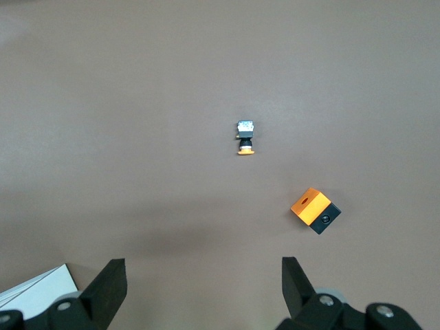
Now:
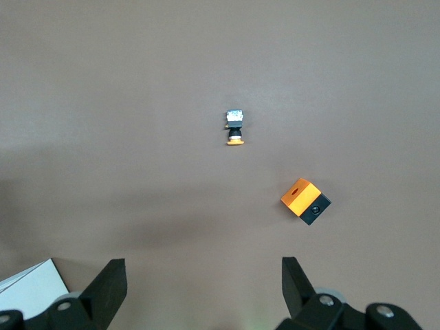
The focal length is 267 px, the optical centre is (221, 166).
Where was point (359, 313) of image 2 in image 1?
on the gripper
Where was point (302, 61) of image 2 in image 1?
[311, 74]
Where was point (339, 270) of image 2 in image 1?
[350, 281]
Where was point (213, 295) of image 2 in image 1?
[223, 304]
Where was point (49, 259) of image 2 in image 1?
[63, 264]
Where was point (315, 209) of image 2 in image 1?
[325, 218]
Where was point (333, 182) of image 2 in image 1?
[343, 192]
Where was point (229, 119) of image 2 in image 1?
[240, 129]
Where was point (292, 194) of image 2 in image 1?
[302, 203]
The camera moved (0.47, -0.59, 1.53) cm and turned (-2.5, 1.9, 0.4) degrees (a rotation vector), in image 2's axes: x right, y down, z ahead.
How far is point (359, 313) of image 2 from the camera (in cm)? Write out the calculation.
Same point in image 1: it moves with the camera, so can't triangulate
Estimated depth ≈ 10.4 cm
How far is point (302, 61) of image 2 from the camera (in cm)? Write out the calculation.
Same point in image 1: (311, 74)
Lens distortion: small
Without the rotation = (311, 74) rotated by (2.5, -1.9, -0.4) degrees = (302, 61)
Disparity in x = 302 − 302 = 0 px, too small to triangulate
Estimated depth ≈ 60.9 cm
